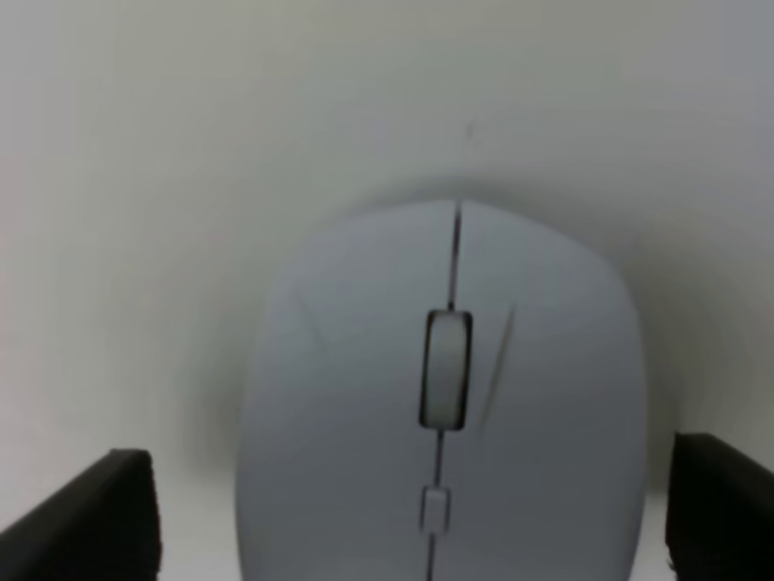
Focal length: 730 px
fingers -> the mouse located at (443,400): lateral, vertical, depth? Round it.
Right by 0 cm, up by 2 cm, back by 1 cm.
